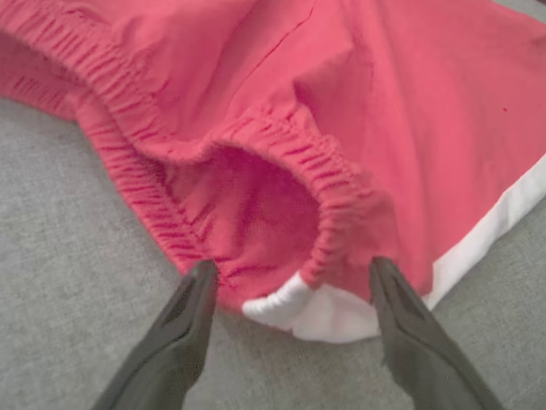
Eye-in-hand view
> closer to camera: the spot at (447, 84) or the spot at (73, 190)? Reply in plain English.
Pretty sure it's the spot at (73, 190).
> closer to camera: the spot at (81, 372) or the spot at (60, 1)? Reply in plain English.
Pretty sure it's the spot at (81, 372).
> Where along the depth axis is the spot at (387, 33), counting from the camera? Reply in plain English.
Somewhere near 21.1 cm.
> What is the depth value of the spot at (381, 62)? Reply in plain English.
Around 19.7 cm.
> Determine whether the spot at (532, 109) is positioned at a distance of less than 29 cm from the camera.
yep
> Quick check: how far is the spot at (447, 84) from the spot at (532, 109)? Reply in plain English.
I get 6.0 cm.
